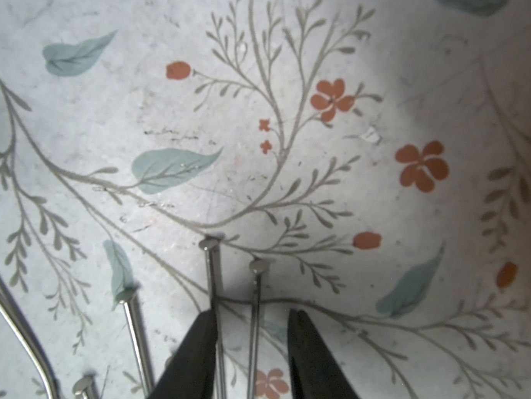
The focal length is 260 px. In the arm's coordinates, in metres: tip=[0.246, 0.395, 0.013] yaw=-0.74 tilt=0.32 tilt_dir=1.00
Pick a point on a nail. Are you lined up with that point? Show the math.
Nail: pixel (209, 244)
Spot straight below the gripper: (257, 321)
Error right in the picture ≈ -0.018 m
Error up in the picture ≈ 0.028 m
Picture right, in the arm's axes = (cos(yaw), sin(yaw)) = (cos(-0.74), sin(-0.74)) = (0.738, -0.674)
Picture up, in the arm's axes = (-sin(yaw), cos(yaw)) = (0.674, 0.738)
Move = error right × picture right + error up × picture up = -0.018 × (0.738, -0.674) + 0.028 × (0.674, 0.738) = (0.006, 0.033) m
Target = tip + move = (0.246, 0.395) + (0.006, 0.033) = (0.252, 0.428) m
Length of the move = √(0.006² + 0.033²) = 0.034 m
Lined up (within 0.02 m)? 0.034 ≥ 0.02, so no
